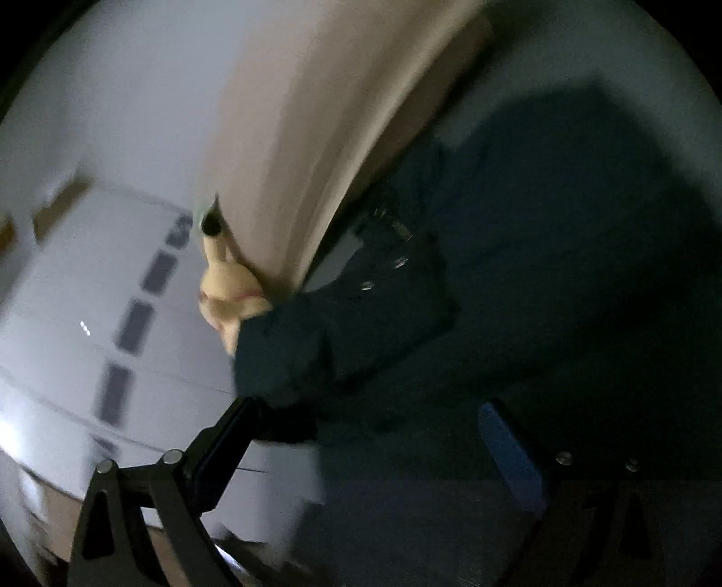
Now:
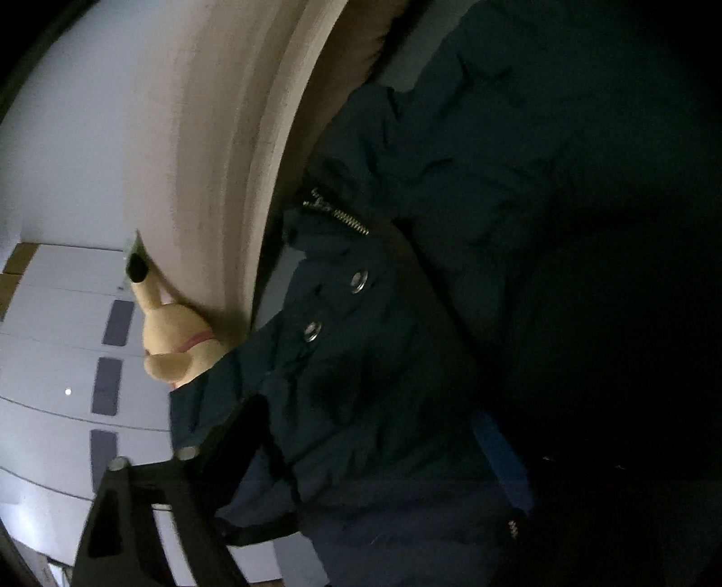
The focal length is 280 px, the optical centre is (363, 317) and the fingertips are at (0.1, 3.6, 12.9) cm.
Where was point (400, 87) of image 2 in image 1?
[449, 141]
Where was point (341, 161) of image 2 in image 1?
[402, 194]
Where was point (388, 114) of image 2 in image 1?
[437, 164]
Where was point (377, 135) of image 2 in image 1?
[427, 177]
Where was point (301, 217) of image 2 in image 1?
[369, 219]
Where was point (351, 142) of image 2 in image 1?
[410, 183]
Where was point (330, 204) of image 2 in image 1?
[392, 215]
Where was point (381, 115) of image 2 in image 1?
[432, 165]
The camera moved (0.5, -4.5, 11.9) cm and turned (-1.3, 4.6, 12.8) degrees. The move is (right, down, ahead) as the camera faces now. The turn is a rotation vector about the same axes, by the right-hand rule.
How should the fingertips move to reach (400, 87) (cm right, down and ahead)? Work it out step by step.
In image 1: (449, 141)
Lens distortion: too large to triangulate
Depth ≈ 18.9 cm
Right of the camera ≈ 3.3 cm
Down from the camera ≈ -21.0 cm
Offset = (right, down, depth) - fingertips = (3.3, -21.0, 18.9) - (0.1, 3.6, 12.9) = (3.2, -24.6, 6.0) cm
If I closed now, would that point be between the fingertips? no
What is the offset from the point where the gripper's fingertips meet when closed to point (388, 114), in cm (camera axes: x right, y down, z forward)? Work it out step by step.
In image 1: (437, 164)
Lens distortion: too large to triangulate
Depth ≈ 14.6 cm
Right of the camera ≈ 1.6 cm
Down from the camera ≈ -13.3 cm
Offset = (right, down, depth) - fingertips = (1.6, -13.3, 14.6) - (0.1, 3.6, 12.9) = (1.5, -16.9, 1.7) cm
If I closed now, would that point be between the fingertips? no
